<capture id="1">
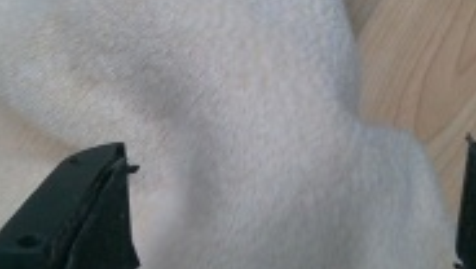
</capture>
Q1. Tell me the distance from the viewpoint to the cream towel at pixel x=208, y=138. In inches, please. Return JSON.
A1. {"result_in": 6.9}

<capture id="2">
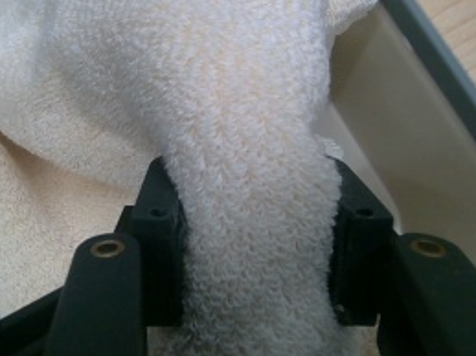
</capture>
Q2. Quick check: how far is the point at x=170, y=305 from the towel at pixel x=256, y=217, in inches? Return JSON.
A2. {"result_in": 1.0}

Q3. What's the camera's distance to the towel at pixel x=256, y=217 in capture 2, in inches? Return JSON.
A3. {"result_in": 3.2}

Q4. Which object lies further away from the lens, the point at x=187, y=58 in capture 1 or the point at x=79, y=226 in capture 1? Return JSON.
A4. {"result": "point at x=187, y=58 in capture 1"}

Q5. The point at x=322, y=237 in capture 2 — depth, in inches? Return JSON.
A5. {"result_in": 3.3}

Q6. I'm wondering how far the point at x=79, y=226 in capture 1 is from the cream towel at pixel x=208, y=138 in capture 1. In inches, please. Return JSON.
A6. {"result_in": 3.9}

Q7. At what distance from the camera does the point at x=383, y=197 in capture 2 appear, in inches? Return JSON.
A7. {"result_in": 9.2}

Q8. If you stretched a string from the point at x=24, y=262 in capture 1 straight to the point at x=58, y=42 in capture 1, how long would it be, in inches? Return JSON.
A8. {"result_in": 5.1}

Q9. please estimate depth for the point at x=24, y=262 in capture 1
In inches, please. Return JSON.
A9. {"result_in": 2.6}

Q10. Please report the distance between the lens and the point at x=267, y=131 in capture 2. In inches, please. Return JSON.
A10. {"result_in": 3.4}

